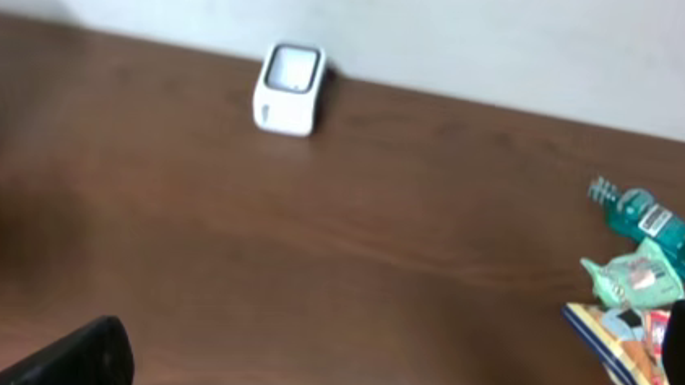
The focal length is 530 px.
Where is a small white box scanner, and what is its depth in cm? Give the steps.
Position in the image: (291, 75)
Edges: (279, 131), (298, 44)
Apparent size = sqrt((298 - 279)**2 + (131 - 44)**2) = 89 px
Actual size ~ 13.4 cm
Distance from the camera = focal length * actual size / apparent size = 530 * 13.4 / 89 = 79.8 cm
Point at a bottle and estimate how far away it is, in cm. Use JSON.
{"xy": [638, 216], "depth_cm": 68.4}
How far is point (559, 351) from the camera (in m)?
0.583
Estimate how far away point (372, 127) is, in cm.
81.0
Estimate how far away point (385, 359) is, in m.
0.561
